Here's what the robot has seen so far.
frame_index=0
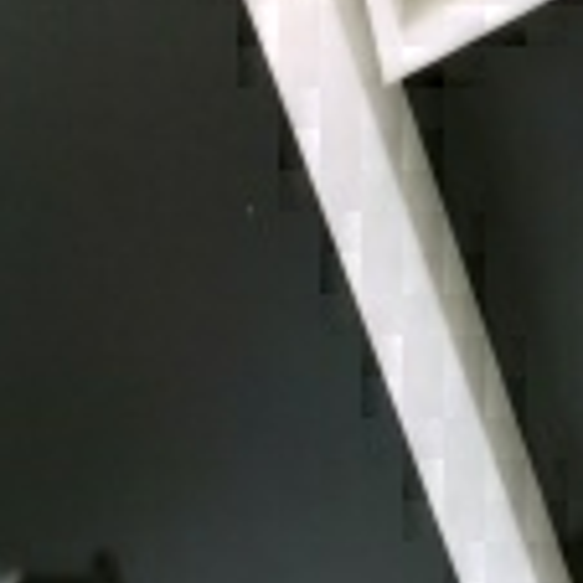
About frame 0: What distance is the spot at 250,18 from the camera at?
0.237 m.
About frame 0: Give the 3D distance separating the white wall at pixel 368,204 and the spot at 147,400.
0.102 m.
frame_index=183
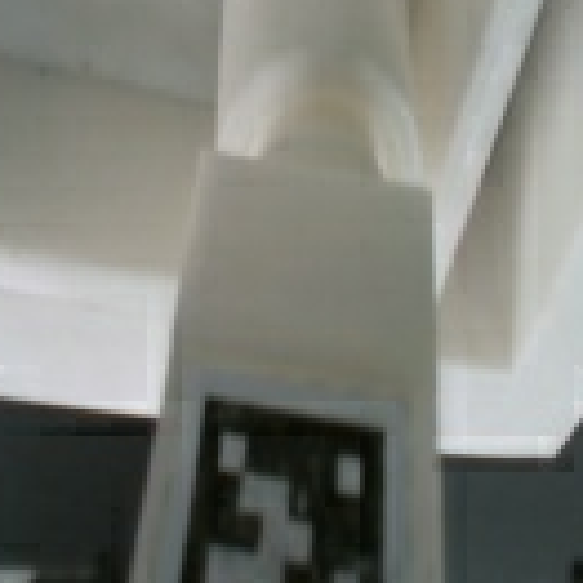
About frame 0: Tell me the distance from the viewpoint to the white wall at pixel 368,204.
0.213 m.
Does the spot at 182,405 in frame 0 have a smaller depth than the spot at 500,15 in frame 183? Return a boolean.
False
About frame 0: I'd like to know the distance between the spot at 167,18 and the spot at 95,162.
0.038 m.
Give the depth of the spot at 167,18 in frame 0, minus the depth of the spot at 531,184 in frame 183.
0.113 m.
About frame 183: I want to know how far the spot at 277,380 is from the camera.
0.074 m.
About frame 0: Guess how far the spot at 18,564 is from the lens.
0.316 m.
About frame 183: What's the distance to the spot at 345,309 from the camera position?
0.077 m.
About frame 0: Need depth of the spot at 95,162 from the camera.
0.263 m.
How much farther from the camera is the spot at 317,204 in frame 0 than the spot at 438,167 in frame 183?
0.131 m.
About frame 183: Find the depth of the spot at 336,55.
0.100 m.
